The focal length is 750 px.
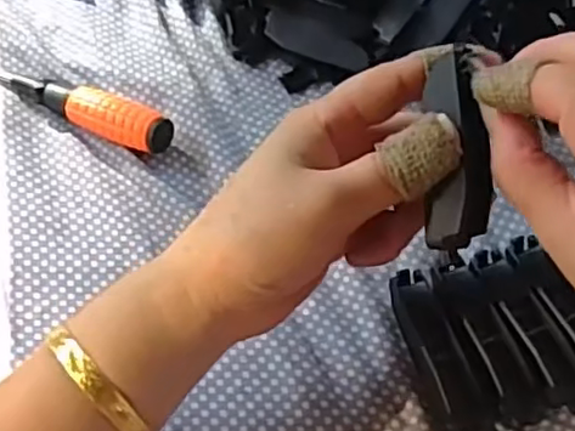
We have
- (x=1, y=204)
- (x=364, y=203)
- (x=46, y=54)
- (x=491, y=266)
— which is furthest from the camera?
(x=46, y=54)

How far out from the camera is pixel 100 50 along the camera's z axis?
423 mm

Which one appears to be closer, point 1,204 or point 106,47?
point 1,204

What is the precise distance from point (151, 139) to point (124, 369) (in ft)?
0.487

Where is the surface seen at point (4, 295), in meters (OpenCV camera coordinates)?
(-0.128, 0.036, 0.350)

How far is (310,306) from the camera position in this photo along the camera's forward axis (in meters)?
0.337

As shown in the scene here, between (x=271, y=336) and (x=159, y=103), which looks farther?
(x=159, y=103)

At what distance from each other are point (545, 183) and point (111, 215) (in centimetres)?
21.3

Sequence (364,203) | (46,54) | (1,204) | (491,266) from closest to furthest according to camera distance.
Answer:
(364,203)
(491,266)
(1,204)
(46,54)

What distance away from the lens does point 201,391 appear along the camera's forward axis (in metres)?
0.322

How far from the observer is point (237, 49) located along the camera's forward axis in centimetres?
41.7

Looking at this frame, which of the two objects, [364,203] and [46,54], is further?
[46,54]

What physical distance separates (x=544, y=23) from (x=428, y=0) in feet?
0.205

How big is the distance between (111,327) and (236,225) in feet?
0.179

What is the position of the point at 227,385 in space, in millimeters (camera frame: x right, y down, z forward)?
(-25, 72, 322)

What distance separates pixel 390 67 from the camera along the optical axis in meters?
0.270

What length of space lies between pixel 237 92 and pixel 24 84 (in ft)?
0.369

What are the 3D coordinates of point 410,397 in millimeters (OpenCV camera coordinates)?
(51, 76, 312)

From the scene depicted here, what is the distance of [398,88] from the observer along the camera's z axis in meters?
0.271

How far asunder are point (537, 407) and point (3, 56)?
331 mm

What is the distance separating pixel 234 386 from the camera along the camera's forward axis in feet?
1.056

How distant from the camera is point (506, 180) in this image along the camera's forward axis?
248mm

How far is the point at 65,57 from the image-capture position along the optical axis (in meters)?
0.419
